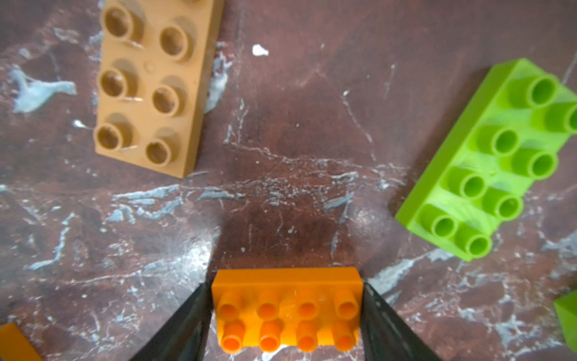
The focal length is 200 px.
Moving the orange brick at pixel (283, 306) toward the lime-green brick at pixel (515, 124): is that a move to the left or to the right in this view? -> right
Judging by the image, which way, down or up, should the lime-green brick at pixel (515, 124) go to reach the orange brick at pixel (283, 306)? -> down
